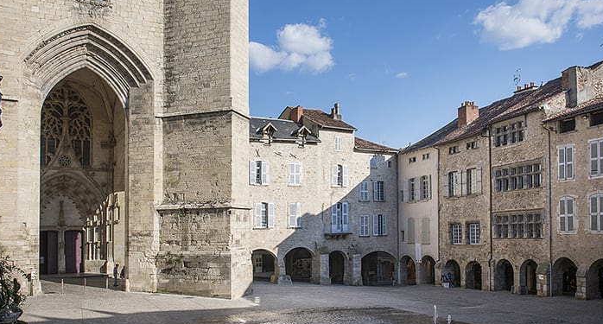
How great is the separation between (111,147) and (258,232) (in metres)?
8.19

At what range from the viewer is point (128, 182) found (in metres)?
20.4

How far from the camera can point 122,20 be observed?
20278mm

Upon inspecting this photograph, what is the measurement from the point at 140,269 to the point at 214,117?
17.9 feet

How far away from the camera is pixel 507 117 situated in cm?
2475

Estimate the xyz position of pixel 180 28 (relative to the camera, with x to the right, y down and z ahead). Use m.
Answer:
(-4.06, -4.48, 20.51)

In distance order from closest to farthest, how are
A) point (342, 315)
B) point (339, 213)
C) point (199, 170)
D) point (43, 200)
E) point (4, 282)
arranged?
point (4, 282) → point (342, 315) → point (199, 170) → point (43, 200) → point (339, 213)

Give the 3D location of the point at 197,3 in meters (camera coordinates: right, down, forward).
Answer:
(-3.45, -5.26, 20.31)

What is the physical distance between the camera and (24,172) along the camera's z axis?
18.5 m

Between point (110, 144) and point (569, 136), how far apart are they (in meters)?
18.6

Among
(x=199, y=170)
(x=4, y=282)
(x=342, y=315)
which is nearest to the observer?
(x=4, y=282)

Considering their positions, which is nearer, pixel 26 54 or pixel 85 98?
pixel 26 54

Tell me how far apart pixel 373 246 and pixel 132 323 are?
2081 cm

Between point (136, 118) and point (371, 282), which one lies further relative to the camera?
point (371, 282)

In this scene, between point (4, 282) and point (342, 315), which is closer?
point (4, 282)

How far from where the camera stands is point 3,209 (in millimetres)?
17927

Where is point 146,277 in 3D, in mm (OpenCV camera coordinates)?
(-5017, 3745, 19769)

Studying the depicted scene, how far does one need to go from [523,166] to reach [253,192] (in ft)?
41.3

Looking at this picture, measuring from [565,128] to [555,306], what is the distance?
6.79 m

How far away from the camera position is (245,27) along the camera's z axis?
21057mm

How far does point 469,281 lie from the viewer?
27438mm

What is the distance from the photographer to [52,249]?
1045 inches

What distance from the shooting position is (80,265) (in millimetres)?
27252
